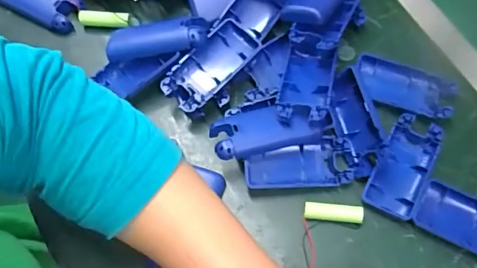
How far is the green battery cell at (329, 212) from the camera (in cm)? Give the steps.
Edges: (303, 210), (364, 216)
Real size: about 5.2 cm
Size in the image = sqrt((364 - 303)^2 + (216 - 210)^2) = 61 px
Focal length: about 430 px
Distance from the camera = focal length * real size / size in the image = 430 * 5.2 / 61 = 36.7 cm
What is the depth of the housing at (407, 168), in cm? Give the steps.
Edges: (432, 123), (394, 219)
Real size: about 9.1 cm
Size in the image = sqrt((432 - 394)^2 + (219 - 123)^2) = 103 px
Distance from the camera = focal length * real size / size in the image = 430 * 9.1 / 103 = 38.0 cm
